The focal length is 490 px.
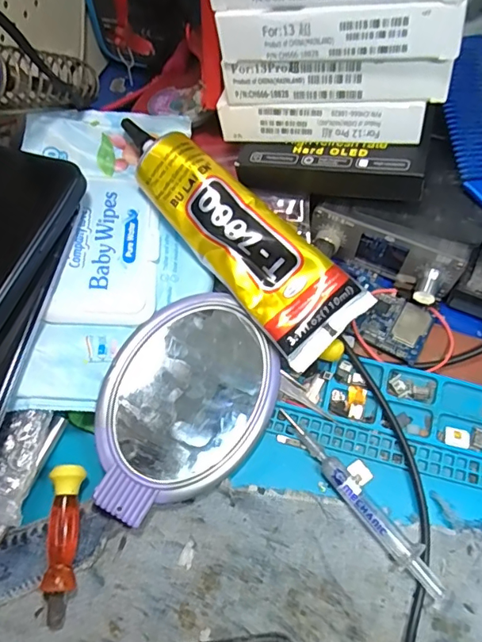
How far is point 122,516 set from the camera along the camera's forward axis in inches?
8.84

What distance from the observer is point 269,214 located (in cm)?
26.0

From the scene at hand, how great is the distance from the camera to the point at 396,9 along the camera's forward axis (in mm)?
203

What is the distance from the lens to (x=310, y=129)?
26.4cm

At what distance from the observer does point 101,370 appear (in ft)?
0.805

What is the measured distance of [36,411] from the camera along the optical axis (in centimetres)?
23.2

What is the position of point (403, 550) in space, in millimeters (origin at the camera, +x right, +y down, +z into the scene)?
(74, 105, 223)

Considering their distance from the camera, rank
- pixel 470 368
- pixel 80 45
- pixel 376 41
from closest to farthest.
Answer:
pixel 376 41 → pixel 470 368 → pixel 80 45

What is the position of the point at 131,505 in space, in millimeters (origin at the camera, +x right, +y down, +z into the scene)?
(-50, 85, 226)

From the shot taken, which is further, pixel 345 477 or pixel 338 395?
pixel 338 395

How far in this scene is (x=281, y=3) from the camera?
8.48 inches

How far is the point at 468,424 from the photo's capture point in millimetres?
249

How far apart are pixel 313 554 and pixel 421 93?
0.224 metres

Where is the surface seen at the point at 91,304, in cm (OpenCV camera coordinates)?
(-7.7, -0.8, 25.2)

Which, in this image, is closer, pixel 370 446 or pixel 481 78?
pixel 370 446

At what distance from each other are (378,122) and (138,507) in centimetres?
22.4

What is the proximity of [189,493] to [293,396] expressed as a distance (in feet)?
0.237

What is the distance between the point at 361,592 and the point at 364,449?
6.3 cm

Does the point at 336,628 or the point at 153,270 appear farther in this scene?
the point at 153,270

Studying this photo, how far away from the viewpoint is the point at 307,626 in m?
0.215

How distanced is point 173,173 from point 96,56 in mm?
191

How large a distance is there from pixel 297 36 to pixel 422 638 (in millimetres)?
272

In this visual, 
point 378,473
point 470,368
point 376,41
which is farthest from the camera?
point 470,368
